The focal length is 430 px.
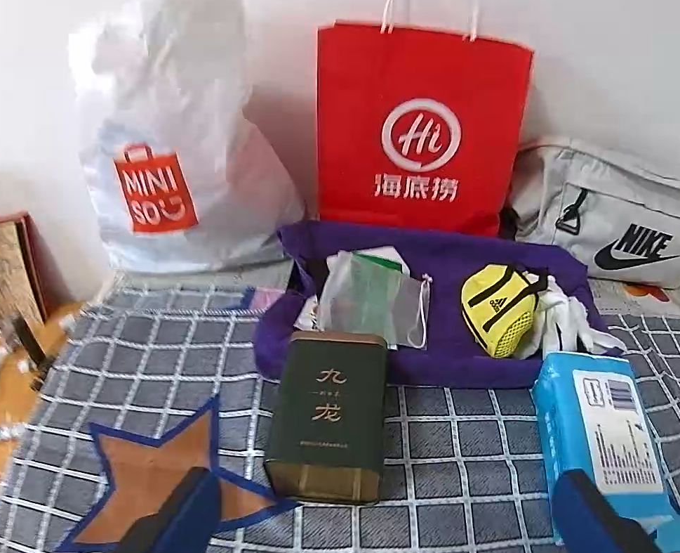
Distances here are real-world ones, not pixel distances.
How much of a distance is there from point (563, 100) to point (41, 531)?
2.527ft

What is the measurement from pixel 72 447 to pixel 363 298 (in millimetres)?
312

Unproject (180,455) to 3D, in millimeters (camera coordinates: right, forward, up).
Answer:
(-134, 315, -140)

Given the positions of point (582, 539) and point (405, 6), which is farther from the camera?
point (405, 6)

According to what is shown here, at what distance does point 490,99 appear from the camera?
1.384ft

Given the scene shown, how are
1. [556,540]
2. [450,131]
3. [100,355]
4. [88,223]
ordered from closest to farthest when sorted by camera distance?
[556,540], [100,355], [450,131], [88,223]

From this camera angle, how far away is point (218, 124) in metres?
0.380

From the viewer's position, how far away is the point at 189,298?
466mm

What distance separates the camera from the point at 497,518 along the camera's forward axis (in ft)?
0.889

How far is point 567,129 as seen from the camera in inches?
21.55

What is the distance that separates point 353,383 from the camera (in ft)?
0.995

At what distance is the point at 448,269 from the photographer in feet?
1.660

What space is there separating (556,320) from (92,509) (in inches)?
17.46

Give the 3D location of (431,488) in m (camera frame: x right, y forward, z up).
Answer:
(0.068, 0.294, -0.159)

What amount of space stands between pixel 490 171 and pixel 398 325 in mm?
217

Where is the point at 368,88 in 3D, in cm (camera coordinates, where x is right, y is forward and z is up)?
(2.5, 42.8, 20.0)

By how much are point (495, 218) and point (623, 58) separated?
33.1cm

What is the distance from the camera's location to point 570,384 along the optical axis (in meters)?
0.304

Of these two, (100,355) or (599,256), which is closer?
(100,355)

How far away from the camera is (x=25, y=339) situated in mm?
581

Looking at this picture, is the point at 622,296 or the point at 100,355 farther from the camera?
the point at 622,296

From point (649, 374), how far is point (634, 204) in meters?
0.224

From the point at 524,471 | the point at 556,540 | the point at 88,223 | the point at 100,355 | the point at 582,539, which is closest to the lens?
the point at 582,539
